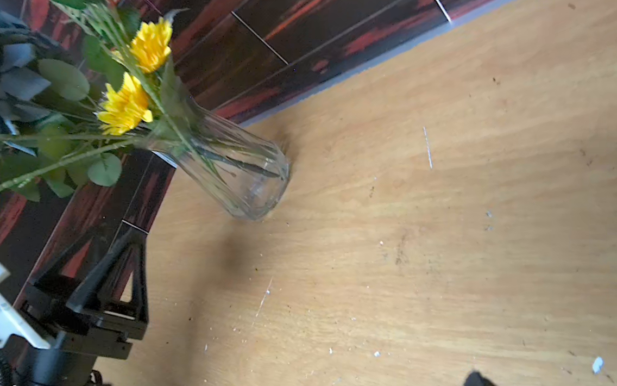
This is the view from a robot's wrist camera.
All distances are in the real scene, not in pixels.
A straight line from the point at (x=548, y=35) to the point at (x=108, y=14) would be 37.9 centimeters long.
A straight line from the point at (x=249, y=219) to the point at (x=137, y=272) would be 19.5 centimeters long.
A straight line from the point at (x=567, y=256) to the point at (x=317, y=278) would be 20.7 centimeters long.
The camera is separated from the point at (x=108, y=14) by 30.2 centimeters.
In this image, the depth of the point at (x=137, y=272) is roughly 32.0 centimeters.
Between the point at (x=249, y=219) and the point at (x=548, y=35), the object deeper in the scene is the point at (x=249, y=219).
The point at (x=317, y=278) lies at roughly 37.4 centimeters from the camera.
